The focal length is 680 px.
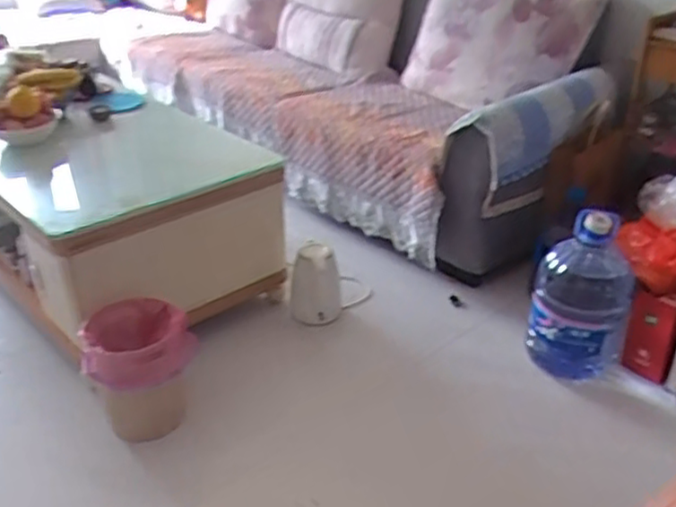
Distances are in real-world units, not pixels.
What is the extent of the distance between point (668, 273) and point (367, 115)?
3.987ft

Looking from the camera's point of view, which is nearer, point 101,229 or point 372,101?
point 101,229

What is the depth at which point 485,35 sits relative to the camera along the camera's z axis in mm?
2532

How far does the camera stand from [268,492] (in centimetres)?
155.3

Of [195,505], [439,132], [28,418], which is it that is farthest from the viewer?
[439,132]

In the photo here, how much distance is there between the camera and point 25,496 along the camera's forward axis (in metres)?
1.501

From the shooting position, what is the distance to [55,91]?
233.3cm

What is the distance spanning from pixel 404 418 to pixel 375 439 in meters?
0.117

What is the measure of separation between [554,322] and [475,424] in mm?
342

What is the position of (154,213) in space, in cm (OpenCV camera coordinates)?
(-47.3, -10.3, 175.8)

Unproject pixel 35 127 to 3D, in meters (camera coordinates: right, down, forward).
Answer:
(-0.920, -0.383, 2.071)

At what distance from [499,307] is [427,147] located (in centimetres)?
58.0

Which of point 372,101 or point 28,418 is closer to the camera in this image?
point 28,418

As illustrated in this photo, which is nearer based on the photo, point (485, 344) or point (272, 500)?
point (272, 500)

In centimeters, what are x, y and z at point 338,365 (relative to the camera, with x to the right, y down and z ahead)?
(0.1, 33.3, 201.4)

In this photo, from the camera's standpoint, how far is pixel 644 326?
1.871 m

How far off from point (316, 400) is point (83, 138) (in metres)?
1.155

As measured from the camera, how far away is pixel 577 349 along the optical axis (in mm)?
1824

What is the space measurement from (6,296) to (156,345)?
38.76 inches

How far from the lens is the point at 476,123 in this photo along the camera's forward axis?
2040mm

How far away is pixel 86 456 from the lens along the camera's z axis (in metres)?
1.610

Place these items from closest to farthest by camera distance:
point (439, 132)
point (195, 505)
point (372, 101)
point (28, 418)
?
point (195, 505) → point (28, 418) → point (439, 132) → point (372, 101)

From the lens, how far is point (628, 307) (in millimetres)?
1839
